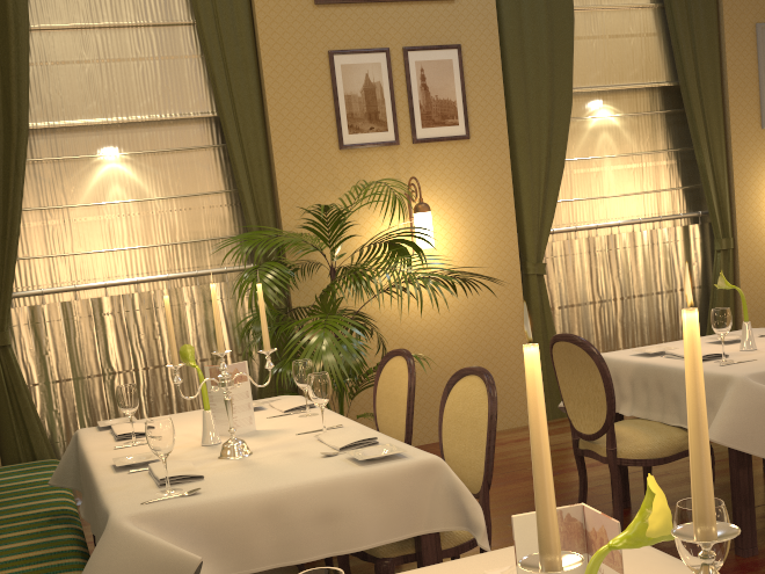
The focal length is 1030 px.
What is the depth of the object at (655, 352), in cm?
483.3
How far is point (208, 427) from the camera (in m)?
3.798
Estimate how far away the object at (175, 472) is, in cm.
334.3
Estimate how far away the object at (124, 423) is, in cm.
439.6
